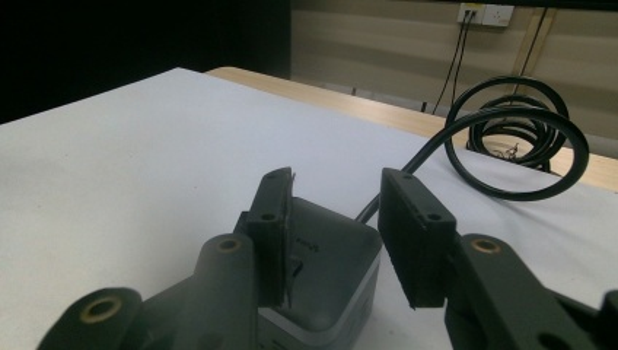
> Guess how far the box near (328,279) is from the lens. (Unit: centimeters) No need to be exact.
13
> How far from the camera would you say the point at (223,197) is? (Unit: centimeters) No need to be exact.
26
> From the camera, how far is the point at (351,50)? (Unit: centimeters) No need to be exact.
146
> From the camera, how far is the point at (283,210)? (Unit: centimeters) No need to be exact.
8
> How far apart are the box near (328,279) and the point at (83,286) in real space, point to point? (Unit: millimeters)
165
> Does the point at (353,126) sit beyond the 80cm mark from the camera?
Nope.
